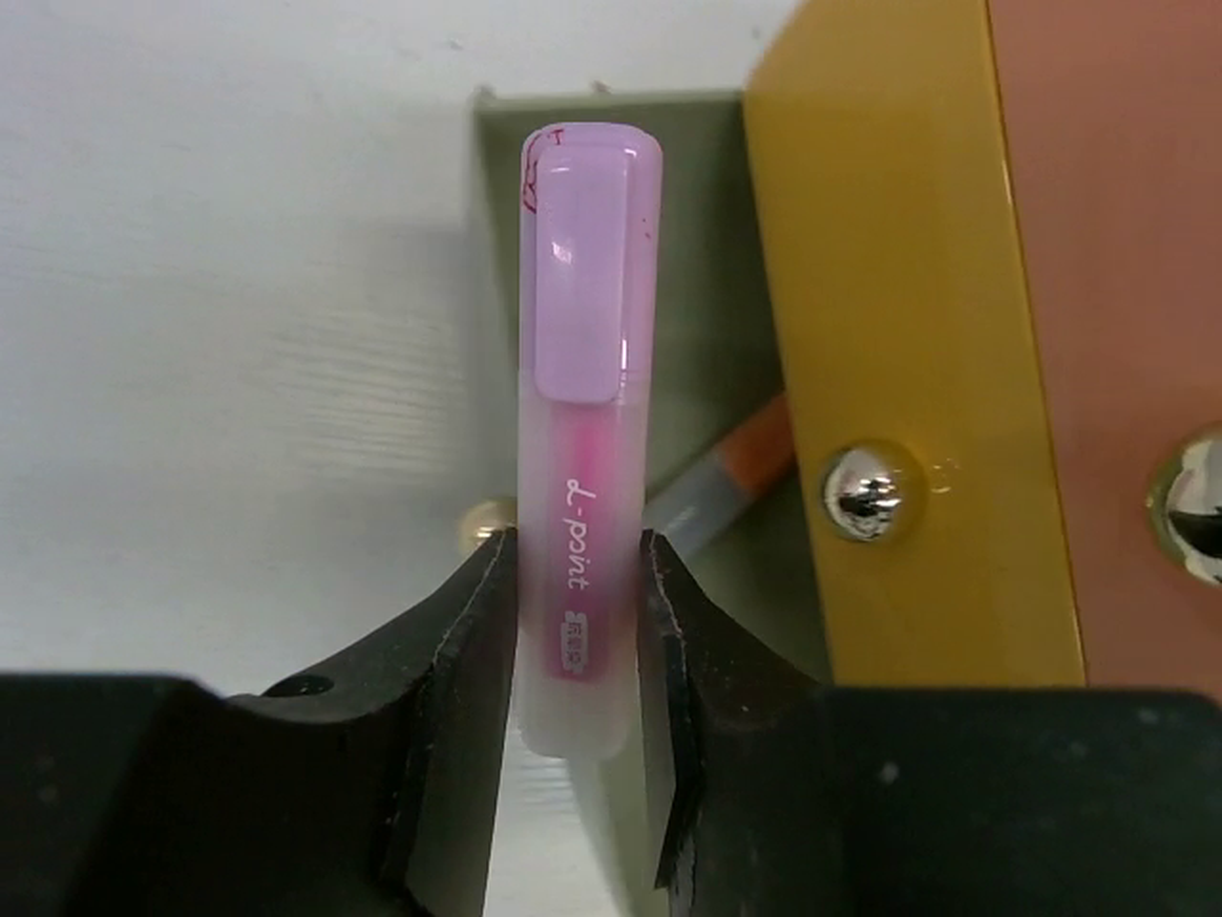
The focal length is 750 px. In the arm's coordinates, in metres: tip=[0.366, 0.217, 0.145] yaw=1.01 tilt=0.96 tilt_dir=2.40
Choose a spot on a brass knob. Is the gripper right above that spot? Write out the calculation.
Brass knob: at (1186, 491)
Spot straight below the gripper: (579, 553)
Gap right in the picture ~ 0.061 m
Gap up in the picture ~ 0.012 m
Picture right, in the arm's axes = (cos(yaw), sin(yaw)) = (cos(1.01), sin(1.01)) = (0.532, 0.847)
Picture up, in the arm's axes = (-sin(yaw), cos(yaw)) = (-0.847, 0.532)
Move = gap right * picture right + gap up * picture up = 0.061 * (0.532, 0.847) + 0.012 * (-0.847, 0.532) = (0.022, 0.058) m
Target = tip + move = (0.366, 0.217) + (0.022, 0.058) = (0.388, 0.275) m
Length of the move = sqrt(0.022**2 + 0.058**2) = 0.062 m
Lined up (within 0.02 m)? 0.062 >= 0.02, so no
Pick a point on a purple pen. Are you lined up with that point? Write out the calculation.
Purple pen: at (592, 176)
Spot straight below the gripper: (579, 553)
Gap right in the picture ~ -0.004 m
Gap up in the picture ~ 0.065 m
Picture right, in the arm's axes = (cos(yaw), sin(yaw)) = (cos(1.01), sin(1.01)) = (0.532, 0.847)
Picture up, in the arm's axes = (-sin(yaw), cos(yaw)) = (-0.847, 0.532)
Move = gap right * picture right + gap up * picture up = -0.004 * (0.532, 0.847) + 0.065 * (-0.847, 0.532) = (-0.057, 0.031) m
Target = tip + move = (0.366, 0.217) + (-0.057, 0.031) = (0.309, 0.248) m
Length of the move = sqrt((-0.057)**2 + 0.031**2) = 0.065 m
Lined up (within 0.02 m)? 0.065 >= 0.02, so no
